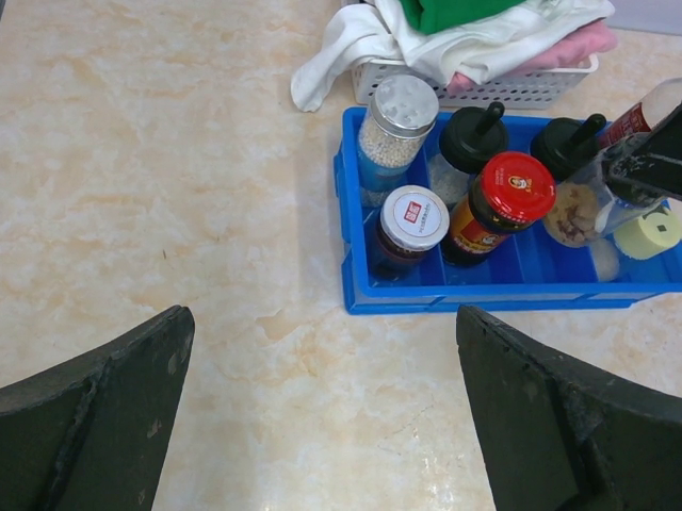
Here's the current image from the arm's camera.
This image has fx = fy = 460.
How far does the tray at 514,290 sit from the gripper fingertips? roughly 32.0 cm
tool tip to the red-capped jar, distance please roughly 29.1 cm
